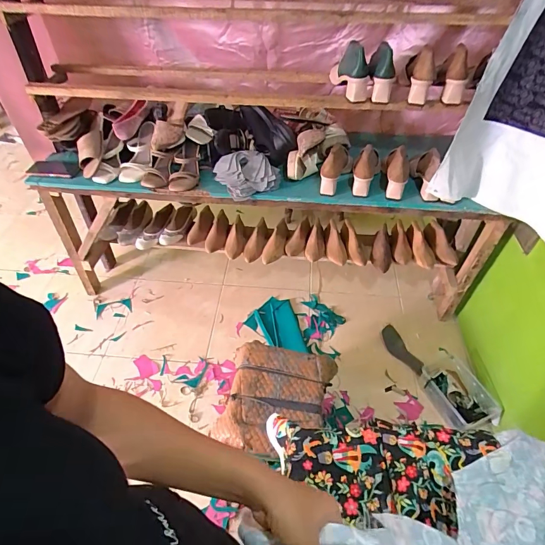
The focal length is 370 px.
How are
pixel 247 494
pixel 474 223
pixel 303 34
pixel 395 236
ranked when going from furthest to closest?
pixel 395 236 > pixel 474 223 > pixel 303 34 > pixel 247 494

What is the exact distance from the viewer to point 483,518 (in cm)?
47.5

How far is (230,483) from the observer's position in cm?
36.0

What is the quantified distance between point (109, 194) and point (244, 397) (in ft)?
2.64

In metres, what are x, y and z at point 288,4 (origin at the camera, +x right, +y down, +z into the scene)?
(0.045, -0.755, 1.039)

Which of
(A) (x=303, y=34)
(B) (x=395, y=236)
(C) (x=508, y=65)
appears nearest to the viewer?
(C) (x=508, y=65)

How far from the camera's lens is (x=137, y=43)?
1.33m

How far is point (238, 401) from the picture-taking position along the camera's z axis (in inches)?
42.00

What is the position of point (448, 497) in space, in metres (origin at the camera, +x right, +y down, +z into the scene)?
(0.246, 0.315, 0.516)

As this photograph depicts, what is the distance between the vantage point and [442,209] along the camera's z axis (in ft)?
3.74

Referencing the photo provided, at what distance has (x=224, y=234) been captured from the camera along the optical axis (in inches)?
66.47

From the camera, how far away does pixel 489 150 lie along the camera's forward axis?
102.9 cm

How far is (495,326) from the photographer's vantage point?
1368 millimetres

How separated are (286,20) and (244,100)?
26.2 cm

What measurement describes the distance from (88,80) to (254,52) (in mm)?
585

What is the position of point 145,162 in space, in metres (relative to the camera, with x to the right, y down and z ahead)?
(-0.428, -0.371, 1.242)

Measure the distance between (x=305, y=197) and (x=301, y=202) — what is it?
0.02m

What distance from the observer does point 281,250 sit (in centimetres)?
150.4

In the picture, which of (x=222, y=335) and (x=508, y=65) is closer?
(x=508, y=65)

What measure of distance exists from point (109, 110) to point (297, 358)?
3.575 ft

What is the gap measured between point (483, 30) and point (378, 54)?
1.320ft

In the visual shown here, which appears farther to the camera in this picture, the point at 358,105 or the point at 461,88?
the point at 358,105

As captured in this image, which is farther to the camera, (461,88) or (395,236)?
(395,236)
